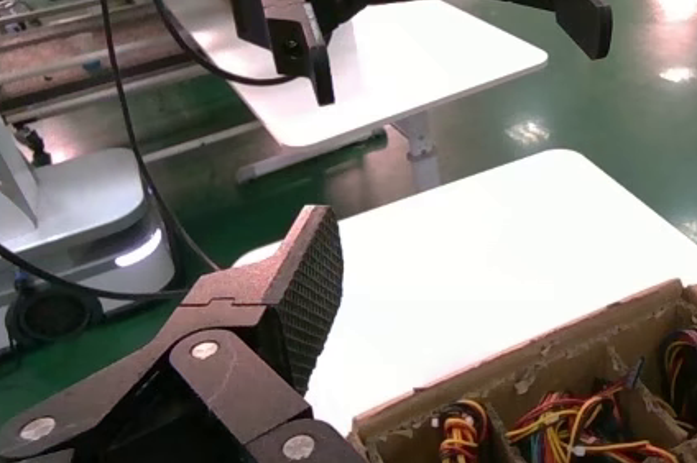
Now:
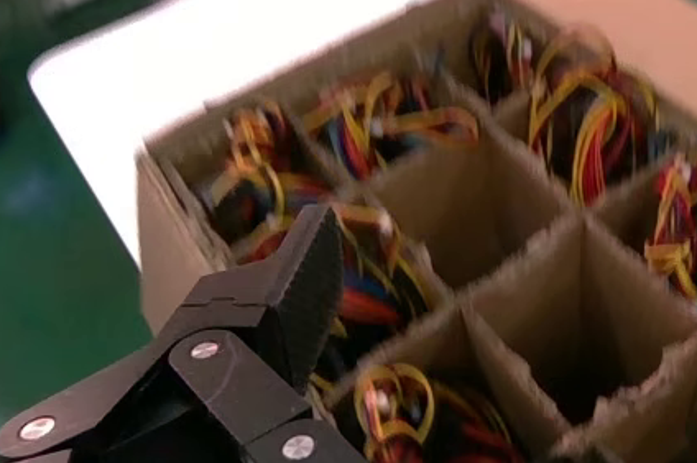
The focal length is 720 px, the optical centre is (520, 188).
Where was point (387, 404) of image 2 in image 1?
out of view
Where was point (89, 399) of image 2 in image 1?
on the gripper
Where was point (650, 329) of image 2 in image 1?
out of view
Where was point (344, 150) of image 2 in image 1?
out of view
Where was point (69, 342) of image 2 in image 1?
out of view
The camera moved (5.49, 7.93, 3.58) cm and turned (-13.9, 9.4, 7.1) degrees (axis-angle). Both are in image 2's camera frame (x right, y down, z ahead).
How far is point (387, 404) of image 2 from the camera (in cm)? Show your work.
Match in image 1: out of view, so can't triangulate
Depth by eye ≈ 32.7 cm
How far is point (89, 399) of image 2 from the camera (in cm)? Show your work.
Match in image 1: it moves with the camera, so can't triangulate
Depth by eye ≈ 9.2 cm
